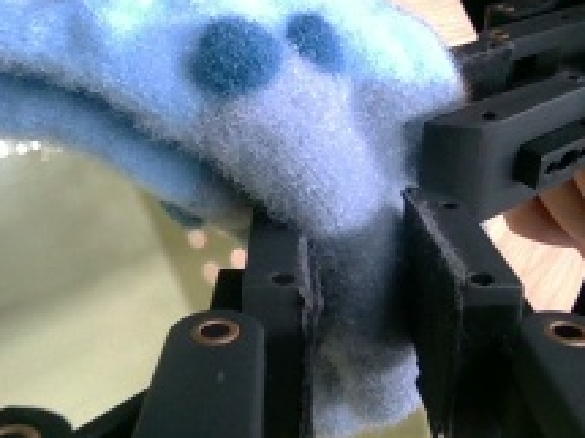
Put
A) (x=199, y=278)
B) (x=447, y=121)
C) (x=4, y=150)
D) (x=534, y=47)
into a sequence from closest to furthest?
(x=447, y=121)
(x=534, y=47)
(x=4, y=150)
(x=199, y=278)

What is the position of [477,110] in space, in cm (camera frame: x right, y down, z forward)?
(3.7, -2.2, 11.8)

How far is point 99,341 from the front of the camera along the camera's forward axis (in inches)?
8.26

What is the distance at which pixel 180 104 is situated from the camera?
0.081 metres

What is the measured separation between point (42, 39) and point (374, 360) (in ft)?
0.218

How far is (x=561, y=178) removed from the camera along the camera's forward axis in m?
0.125

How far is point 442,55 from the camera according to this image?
0.124m

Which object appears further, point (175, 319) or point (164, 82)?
point (175, 319)

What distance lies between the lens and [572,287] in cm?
58.2

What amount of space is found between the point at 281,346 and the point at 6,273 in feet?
0.507

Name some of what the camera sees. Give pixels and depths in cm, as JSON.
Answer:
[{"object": "glove", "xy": [134, 39], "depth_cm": 8.0}]

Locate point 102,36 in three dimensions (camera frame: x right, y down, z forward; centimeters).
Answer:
(-2.5, -2.4, 7.8)

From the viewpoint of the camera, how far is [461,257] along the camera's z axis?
74 mm

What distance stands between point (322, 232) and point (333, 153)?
1.2cm

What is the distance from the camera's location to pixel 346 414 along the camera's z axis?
97 millimetres

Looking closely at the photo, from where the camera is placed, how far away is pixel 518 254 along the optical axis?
514mm

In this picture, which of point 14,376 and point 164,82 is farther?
point 14,376

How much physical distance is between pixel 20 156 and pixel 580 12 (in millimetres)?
189
